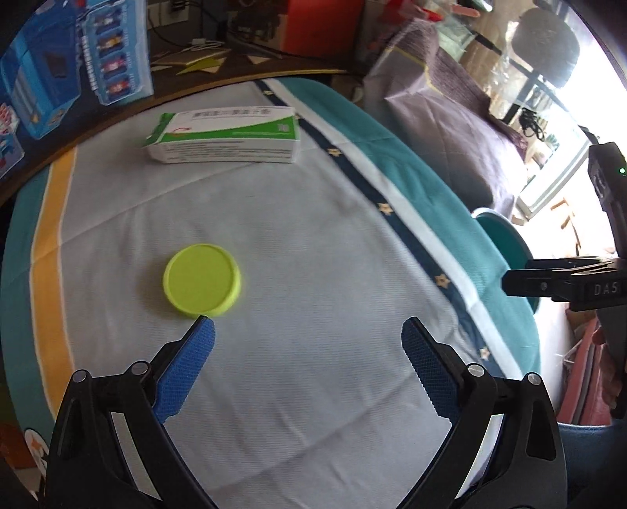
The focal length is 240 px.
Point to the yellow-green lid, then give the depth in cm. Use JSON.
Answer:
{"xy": [202, 284], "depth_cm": 15.2}

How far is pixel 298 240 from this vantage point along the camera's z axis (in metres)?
0.19

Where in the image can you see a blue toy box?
[74,66]

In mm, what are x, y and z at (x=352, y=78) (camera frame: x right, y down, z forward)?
(104, -393, 422)

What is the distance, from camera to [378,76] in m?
0.40

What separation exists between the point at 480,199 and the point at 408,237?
0.31 meters

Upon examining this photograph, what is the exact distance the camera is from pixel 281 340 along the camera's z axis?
0.15 m

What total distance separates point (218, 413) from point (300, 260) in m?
0.13

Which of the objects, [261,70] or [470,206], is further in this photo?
[470,206]

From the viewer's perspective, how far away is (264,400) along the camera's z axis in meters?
0.13

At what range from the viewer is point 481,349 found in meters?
0.17

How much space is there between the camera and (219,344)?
0.14 m

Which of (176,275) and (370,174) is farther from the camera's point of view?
(370,174)

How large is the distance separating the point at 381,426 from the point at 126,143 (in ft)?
1.31

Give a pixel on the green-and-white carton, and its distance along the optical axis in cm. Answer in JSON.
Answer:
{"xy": [227, 135], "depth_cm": 20.0}

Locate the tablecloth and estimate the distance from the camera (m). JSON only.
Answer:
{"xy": [313, 235], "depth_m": 0.198}

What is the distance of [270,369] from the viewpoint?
14.3cm

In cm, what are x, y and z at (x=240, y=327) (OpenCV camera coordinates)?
(-4.4, 4.9, 15.3)

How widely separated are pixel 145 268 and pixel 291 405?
14.7 cm

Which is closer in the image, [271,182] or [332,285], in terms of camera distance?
[332,285]

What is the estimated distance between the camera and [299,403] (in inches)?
5.27
